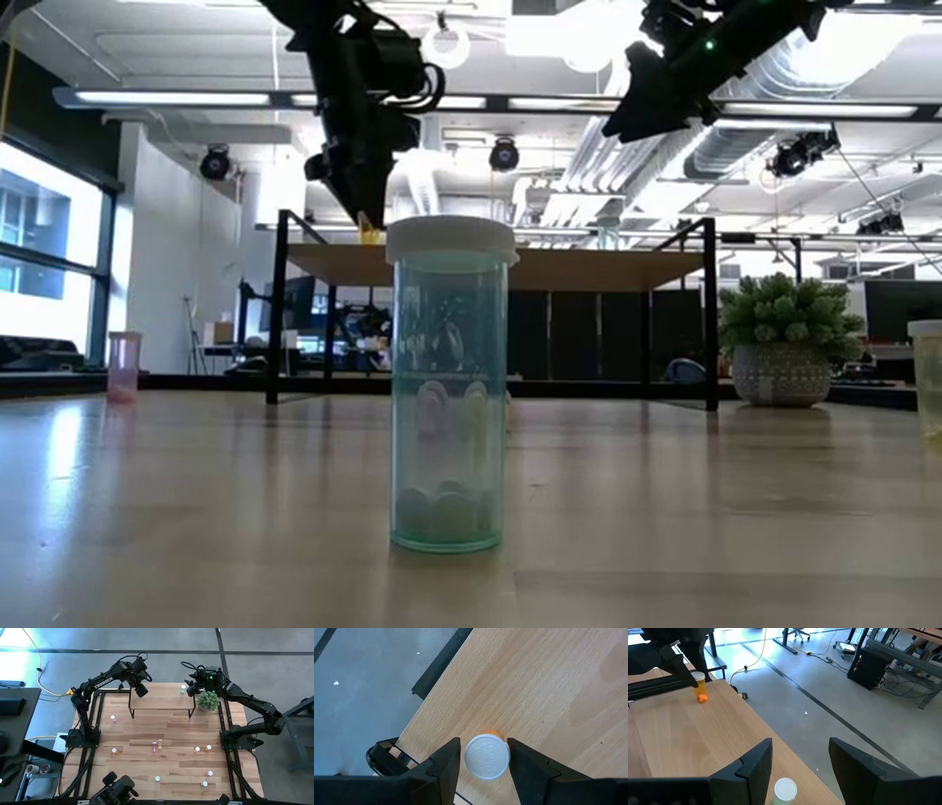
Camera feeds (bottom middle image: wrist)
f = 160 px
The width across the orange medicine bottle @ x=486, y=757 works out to 2.6 cm.
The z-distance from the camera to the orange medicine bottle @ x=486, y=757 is 8.5 cm.
